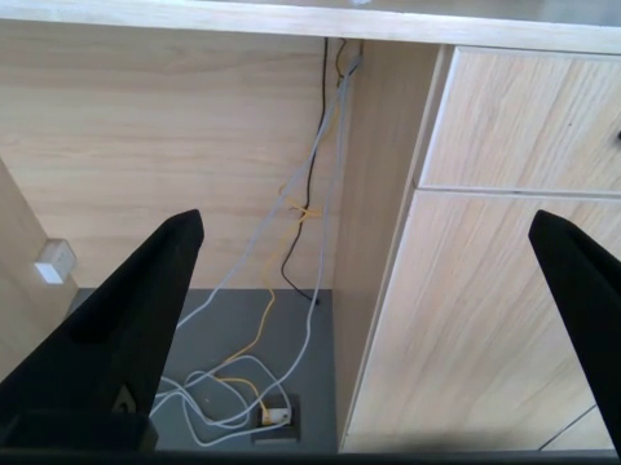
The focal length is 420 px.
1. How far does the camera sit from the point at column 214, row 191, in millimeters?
1012 millimeters.
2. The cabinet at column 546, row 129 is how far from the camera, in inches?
12.1 inches.
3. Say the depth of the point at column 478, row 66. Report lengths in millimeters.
274 millimeters.
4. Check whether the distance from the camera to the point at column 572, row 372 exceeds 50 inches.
No.
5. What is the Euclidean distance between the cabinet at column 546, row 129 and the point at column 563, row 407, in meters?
0.567 meters.
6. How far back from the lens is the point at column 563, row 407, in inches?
26.6 inches.
